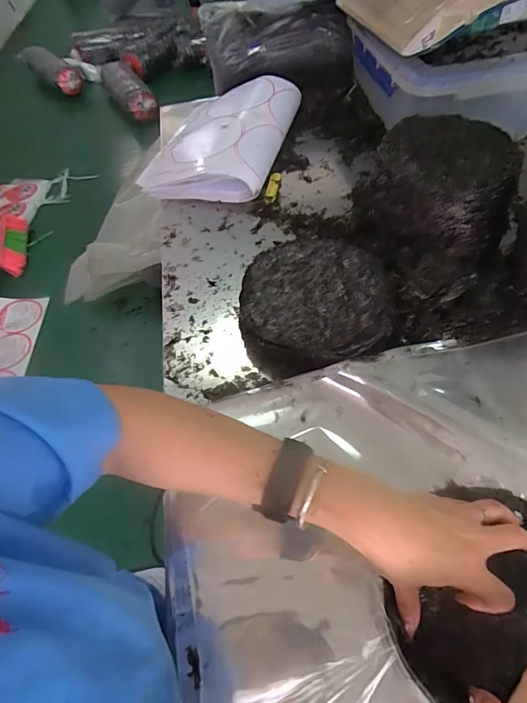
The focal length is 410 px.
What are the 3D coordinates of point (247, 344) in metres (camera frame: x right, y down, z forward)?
(-0.020, -0.012, 0.560)

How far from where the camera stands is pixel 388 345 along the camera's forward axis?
529mm

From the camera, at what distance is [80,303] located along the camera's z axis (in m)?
1.58

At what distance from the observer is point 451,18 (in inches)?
23.39

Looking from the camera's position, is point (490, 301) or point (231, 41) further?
point (231, 41)

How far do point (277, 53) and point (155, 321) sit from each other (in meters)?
0.90

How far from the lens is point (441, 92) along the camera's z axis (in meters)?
0.65

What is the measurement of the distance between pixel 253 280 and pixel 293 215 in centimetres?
20.3

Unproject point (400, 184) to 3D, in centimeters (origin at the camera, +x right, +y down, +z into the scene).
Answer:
(19.1, -23.5, 55.3)

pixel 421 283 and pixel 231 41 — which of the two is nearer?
pixel 421 283

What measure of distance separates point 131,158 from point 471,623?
2488 millimetres

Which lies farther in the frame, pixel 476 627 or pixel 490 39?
pixel 490 39

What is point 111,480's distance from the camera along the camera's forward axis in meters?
0.55

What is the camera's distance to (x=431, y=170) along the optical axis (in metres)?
0.54

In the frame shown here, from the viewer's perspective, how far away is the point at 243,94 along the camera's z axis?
85.5cm

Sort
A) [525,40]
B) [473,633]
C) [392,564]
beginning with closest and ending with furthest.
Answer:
1. [392,564]
2. [473,633]
3. [525,40]

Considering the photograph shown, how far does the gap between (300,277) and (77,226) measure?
1.60 meters

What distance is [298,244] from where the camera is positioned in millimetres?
592

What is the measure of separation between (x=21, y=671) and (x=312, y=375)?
36.9 cm

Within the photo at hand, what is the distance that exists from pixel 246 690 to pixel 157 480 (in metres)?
0.23

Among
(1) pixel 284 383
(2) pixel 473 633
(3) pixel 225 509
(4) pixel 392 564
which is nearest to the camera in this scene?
(4) pixel 392 564

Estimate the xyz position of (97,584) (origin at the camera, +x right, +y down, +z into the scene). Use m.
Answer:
(-0.110, 0.155, 0.291)

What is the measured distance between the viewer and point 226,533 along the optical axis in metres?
0.45
